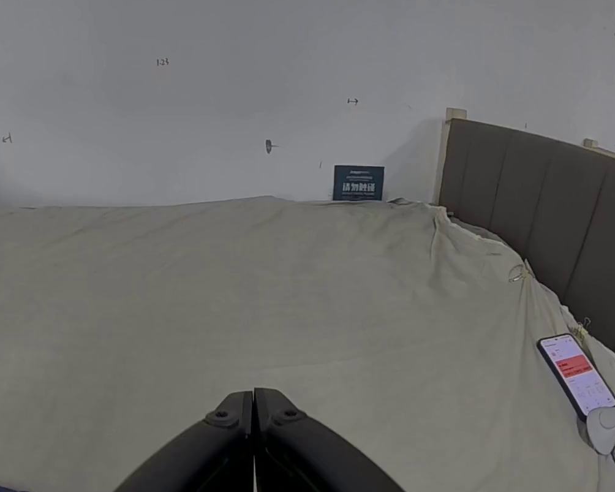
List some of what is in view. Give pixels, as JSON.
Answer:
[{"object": "grey headboard", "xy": [594, 248]}]

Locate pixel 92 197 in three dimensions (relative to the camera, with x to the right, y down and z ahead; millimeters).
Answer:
(-749, -172, 1055)

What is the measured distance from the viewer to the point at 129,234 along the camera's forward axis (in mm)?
793

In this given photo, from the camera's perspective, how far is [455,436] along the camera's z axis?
34.7cm

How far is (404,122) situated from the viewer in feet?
3.683

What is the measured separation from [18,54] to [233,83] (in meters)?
0.805

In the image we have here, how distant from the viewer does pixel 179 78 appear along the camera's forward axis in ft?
3.144

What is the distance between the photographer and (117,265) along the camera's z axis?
2.103 ft

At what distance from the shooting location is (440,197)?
3.611ft

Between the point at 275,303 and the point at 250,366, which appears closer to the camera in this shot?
the point at 250,366

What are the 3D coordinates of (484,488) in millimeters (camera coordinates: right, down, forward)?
(197, 253, 283)

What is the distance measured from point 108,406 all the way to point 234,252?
1.443 ft

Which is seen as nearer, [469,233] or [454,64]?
[469,233]

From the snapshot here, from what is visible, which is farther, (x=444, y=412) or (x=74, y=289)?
(x=74, y=289)

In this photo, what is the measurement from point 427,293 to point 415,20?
92.5cm

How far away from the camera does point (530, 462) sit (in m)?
0.302

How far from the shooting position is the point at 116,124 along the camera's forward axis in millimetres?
976

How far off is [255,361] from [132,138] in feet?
2.971
